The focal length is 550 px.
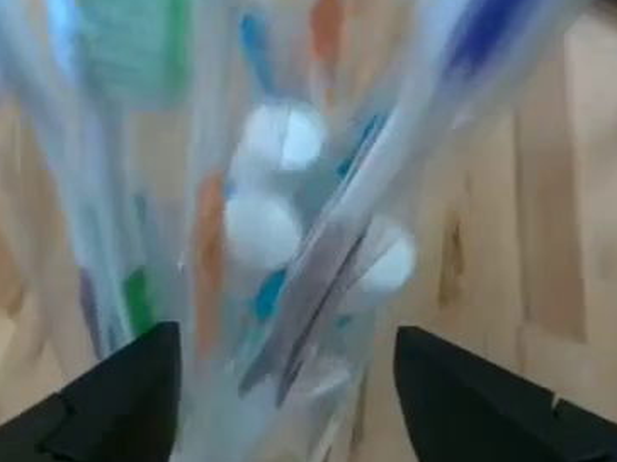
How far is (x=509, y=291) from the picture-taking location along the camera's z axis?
296 millimetres

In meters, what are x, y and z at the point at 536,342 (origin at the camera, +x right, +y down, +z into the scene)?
(0.113, 0.056, 0.289)

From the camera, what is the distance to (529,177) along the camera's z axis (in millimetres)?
341

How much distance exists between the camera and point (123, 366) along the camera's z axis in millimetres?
80

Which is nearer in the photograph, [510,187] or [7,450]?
[7,450]

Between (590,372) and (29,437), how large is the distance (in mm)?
296

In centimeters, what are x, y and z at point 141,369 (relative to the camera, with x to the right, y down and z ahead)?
(-2.5, 2.1, 8.0)

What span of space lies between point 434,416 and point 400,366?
0.050ft

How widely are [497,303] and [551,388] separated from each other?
4.8 cm

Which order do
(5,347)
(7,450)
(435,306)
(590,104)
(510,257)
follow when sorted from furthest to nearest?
1. (590,104)
2. (510,257)
3. (435,306)
4. (5,347)
5. (7,450)

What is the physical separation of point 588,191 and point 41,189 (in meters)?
0.31

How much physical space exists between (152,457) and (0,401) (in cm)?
13.5

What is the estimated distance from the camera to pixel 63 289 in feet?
0.68

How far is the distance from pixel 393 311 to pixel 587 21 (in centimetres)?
31.0

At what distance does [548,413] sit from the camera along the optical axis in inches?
2.87

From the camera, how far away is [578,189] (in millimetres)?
354

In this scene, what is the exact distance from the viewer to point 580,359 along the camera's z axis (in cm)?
29.4

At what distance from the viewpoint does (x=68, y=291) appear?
20.9cm

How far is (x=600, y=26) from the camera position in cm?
44.6

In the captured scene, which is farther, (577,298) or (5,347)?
(577,298)

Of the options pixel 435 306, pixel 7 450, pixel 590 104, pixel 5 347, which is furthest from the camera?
pixel 590 104

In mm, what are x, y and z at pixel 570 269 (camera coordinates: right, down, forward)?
(142, 22, 320)

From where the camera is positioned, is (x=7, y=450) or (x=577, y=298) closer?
(x=7, y=450)
